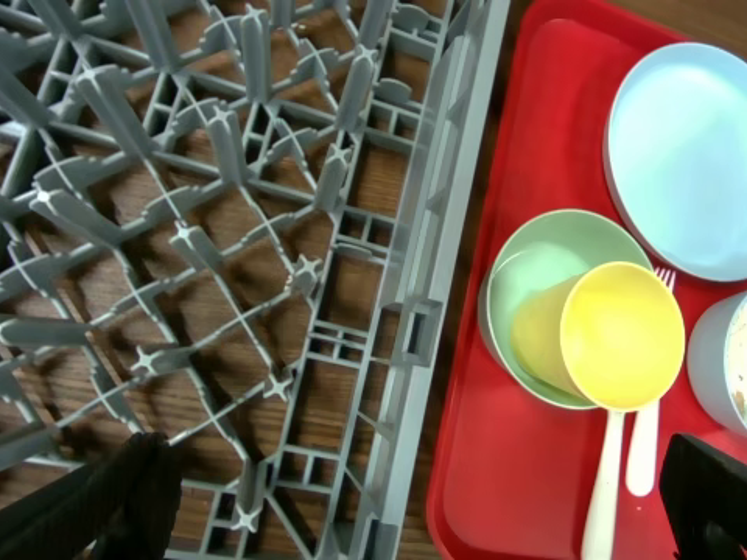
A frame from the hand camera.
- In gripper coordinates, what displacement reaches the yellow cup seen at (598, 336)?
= Right by 4.4 inches, then down by 3.9 inches, then forward by 7.9 inches
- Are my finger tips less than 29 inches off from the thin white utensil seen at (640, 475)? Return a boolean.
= True
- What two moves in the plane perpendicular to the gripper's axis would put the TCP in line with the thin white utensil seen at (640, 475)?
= Right by 5.9 inches, then down by 7.8 inches
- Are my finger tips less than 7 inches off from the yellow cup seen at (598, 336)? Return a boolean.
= False
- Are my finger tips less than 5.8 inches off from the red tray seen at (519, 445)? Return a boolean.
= False
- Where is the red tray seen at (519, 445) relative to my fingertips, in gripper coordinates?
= Right by 2.6 inches, then down by 6.7 inches, then forward by 7.1 inches
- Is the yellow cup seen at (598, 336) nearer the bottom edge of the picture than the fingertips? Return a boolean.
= False
